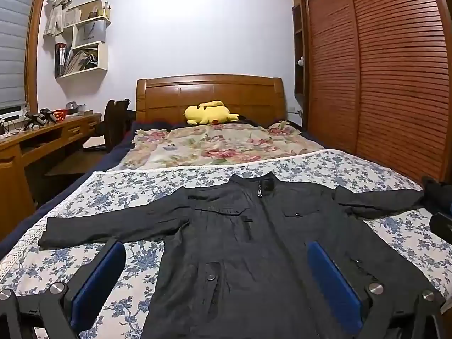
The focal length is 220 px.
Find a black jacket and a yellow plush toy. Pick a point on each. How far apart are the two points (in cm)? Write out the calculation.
Black jacket: at (240, 313), depth ≈ 27.4 cm
Yellow plush toy: at (206, 113), depth ≈ 176.9 cm
Offset across the image ≈ 77.0 cm
Depth offset = 176.9 - 27.4 = 149.5 cm
Straight-line distance = √(offset across the image² + depth offset²) = √(77.0² + 149.5²) = 168.2 cm
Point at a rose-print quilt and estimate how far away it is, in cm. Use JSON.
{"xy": [228, 143], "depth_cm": 139.8}
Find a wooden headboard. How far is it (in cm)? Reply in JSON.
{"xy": [254, 97], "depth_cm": 194.0}
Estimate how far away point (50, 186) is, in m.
1.180
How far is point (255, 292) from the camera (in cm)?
31.5
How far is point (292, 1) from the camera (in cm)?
161.8
